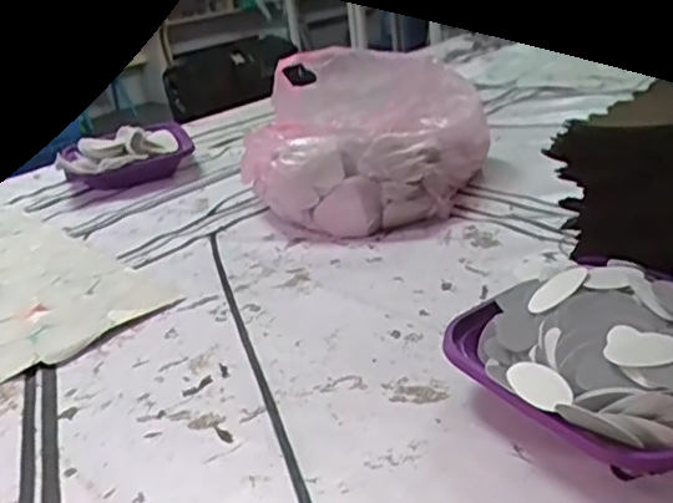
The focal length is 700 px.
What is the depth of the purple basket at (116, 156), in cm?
103.7
